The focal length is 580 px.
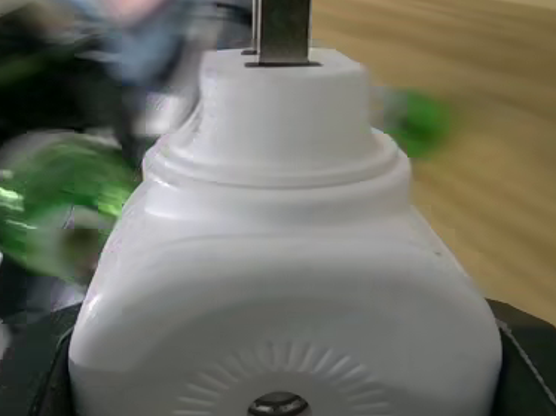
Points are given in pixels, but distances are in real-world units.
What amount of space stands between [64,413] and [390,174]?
5.2cm

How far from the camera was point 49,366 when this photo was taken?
0.071 metres

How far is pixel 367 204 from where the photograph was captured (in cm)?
7.4

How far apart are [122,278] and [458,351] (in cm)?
4.2

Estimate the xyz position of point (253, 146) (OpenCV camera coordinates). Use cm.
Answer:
(-0.3, -0.7, 7.2)

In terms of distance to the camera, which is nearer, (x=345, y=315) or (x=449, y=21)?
(x=345, y=315)

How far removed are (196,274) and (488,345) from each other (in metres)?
0.037

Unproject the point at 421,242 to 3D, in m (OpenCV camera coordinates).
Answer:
(0.017, 0.005, 0.073)

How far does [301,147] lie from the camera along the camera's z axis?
0.235ft

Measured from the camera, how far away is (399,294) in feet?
0.228

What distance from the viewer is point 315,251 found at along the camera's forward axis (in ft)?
0.224

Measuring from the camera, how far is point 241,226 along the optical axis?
7.0 cm

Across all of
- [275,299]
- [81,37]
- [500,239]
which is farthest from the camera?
[500,239]

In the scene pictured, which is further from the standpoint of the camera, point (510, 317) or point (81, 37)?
point (81, 37)

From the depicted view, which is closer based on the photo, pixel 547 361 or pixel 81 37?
pixel 547 361

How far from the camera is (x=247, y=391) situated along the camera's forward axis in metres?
0.074

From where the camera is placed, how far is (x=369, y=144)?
77mm

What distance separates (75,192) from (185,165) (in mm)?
118

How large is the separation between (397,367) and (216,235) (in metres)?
0.028

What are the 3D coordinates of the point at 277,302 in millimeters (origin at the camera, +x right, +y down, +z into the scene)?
(0, 11, 68)

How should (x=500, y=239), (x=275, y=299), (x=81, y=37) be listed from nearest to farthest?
1. (x=275, y=299)
2. (x=81, y=37)
3. (x=500, y=239)

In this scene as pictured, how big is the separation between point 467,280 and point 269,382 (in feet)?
0.091

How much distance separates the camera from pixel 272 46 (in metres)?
0.078
